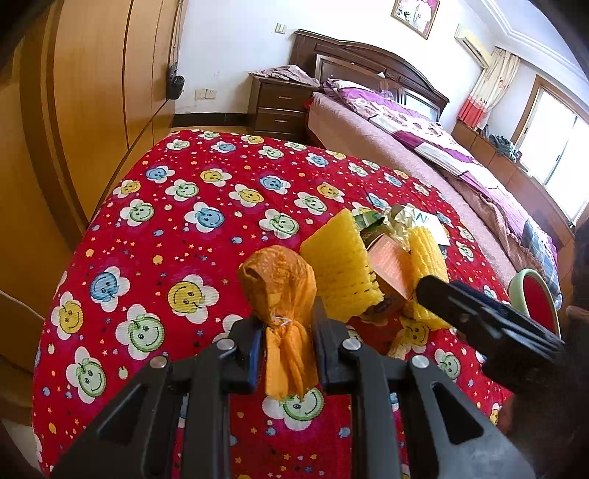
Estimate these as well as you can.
The estimated distance from the surface at (x=437, y=242) to the surface at (x=324, y=415) is 22.5 cm.
The scene depth at the surface at (x=419, y=139) is 99.3 cm.
The distance of the surface at (x=419, y=139) from the surface at (x=387, y=254) is about 118.2 cm.
How much farther the surface at (x=208, y=145) is than the surface at (x=324, y=415) from the camera: 19.4 cm.
Weighing the surface at (x=387, y=254) against the surface at (x=259, y=224) for camera distance, the nearer is the surface at (x=387, y=254).
Of the surface at (x=437, y=242) and the surface at (x=191, y=344), the one farther from the camera is the surface at (x=437, y=242).
The real-world distance between the surface at (x=191, y=344) and the surface at (x=208, y=145) is approximately 28.7 cm.
